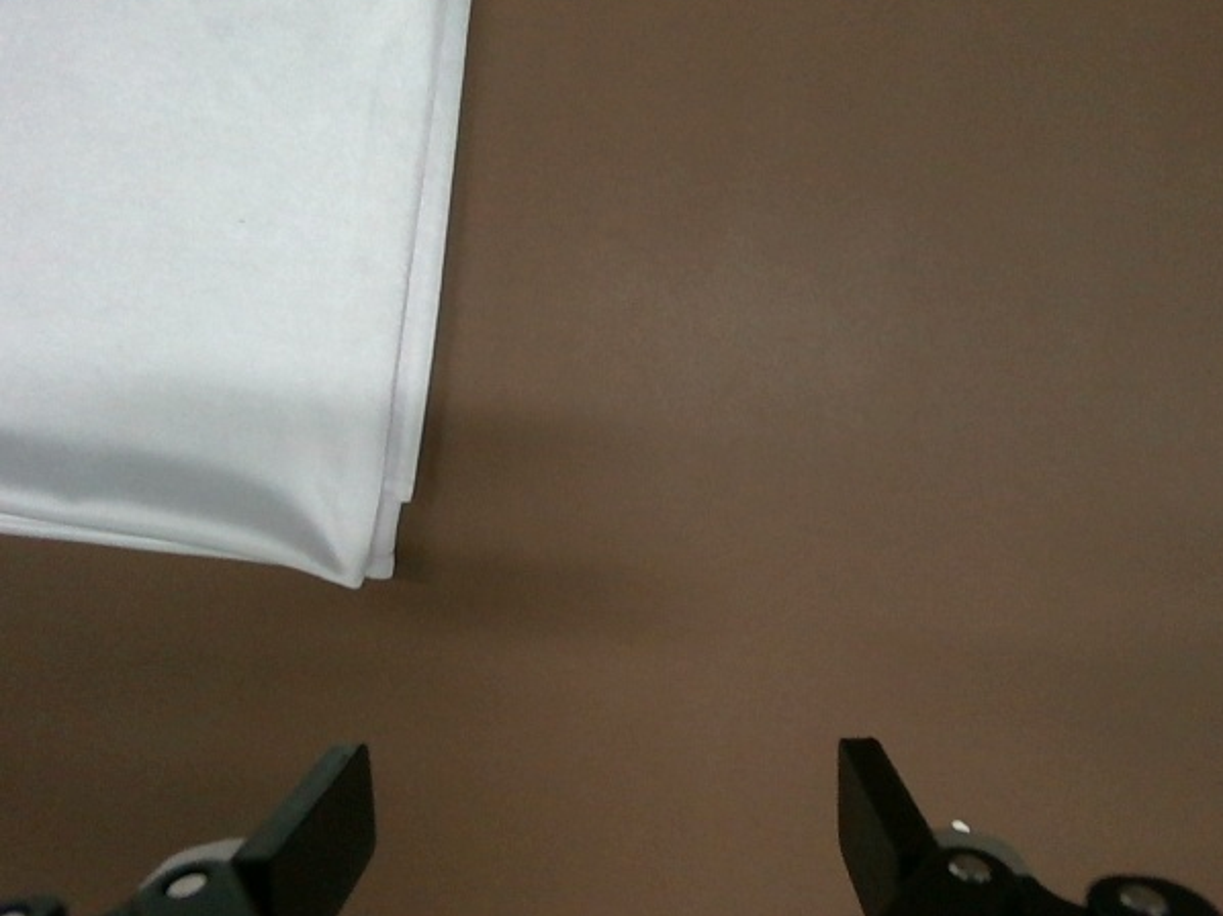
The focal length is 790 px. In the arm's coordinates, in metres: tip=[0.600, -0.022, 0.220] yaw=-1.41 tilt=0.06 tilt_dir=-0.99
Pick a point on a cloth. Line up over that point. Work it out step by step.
Cloth: pixel (205, 236)
Going straight down, the gripper lands at: (608, 544)
Offset right in the image ≈ -0.180 m
Offset up in the image ≈ 0.146 m
Image right, in the arm's axes = (cos(yaw), sin(yaw)) = (cos(-1.41), sin(-1.41)) = (0.160, -0.987)
Image up, in the arm's axes = (-sin(yaw), cos(yaw)) = (0.987, 0.160)
Move = offset right * image right + offset up * image up = -0.180 * (0.160, -0.987) + 0.146 * (0.987, 0.160) = (0.115, 0.201) m
Target = tip + move = (0.600, -0.022) + (0.115, 0.201) = (0.715, 0.179) m
Length of the move = sqrt(0.115^2 + 0.201^2) = 0.232 m
Already lined up (within 0.02 m)? 0.232 >= 0.02, so no
